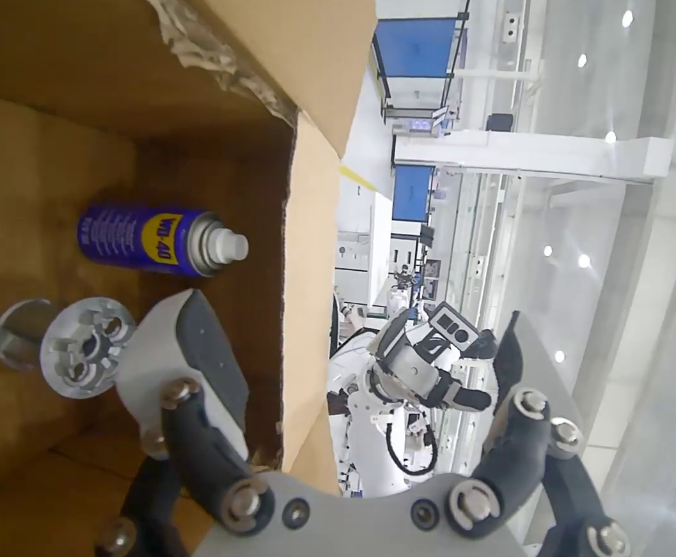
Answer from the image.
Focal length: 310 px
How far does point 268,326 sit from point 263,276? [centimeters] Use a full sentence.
Point 263,276 and point 268,326 are 4.6 centimeters apart.
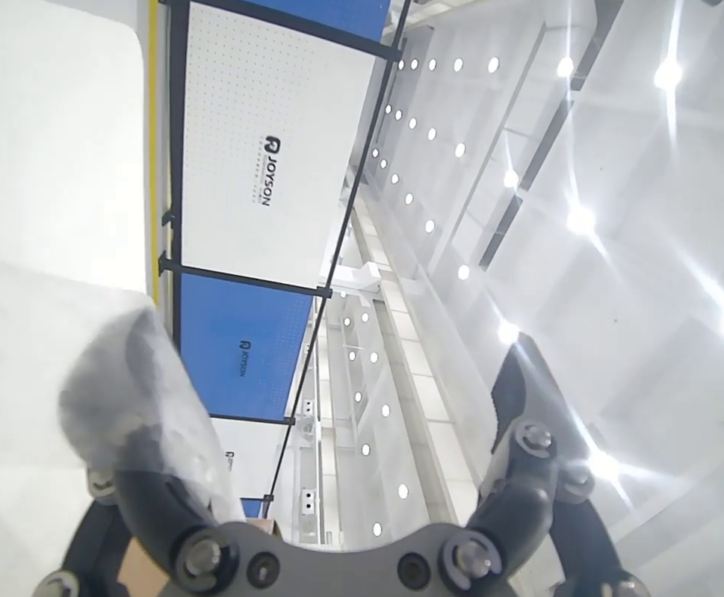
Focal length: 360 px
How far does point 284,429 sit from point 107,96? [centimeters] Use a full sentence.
Point 107,96 and point 284,429 are 341.5 centimeters apart.
